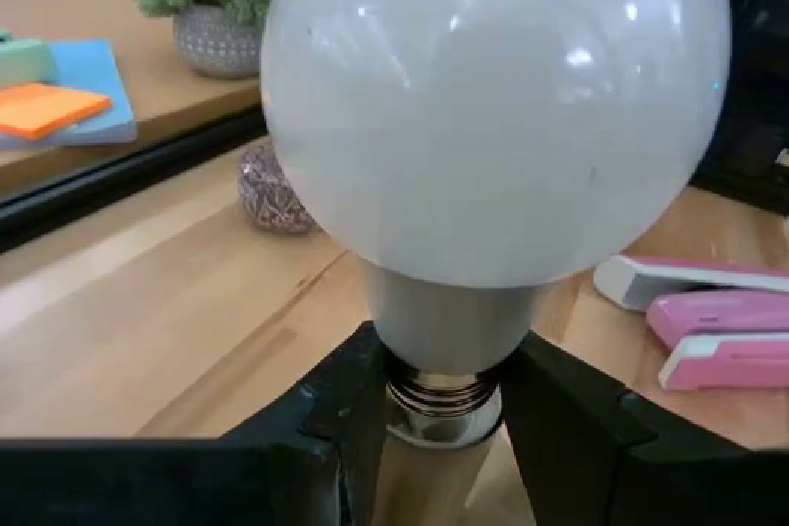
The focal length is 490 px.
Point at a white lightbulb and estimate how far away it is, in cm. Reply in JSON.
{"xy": [492, 112], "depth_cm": 5.3}
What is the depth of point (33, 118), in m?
0.335
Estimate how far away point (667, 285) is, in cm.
26.9
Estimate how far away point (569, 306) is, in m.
0.279
